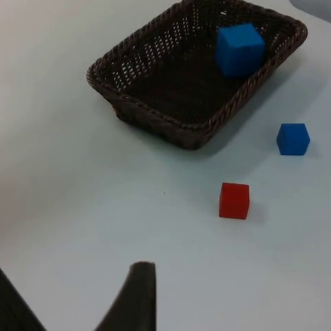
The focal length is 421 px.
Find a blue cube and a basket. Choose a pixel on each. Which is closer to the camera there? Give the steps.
Blue cube: pixel (240, 48), depth ≈ 57.7 cm
Basket: pixel (155, 117), depth ≈ 48.4 cm
Depths: 48.4 < 57.7
Closer: basket
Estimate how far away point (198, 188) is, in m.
0.50
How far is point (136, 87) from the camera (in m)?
0.60
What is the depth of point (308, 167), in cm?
51.9
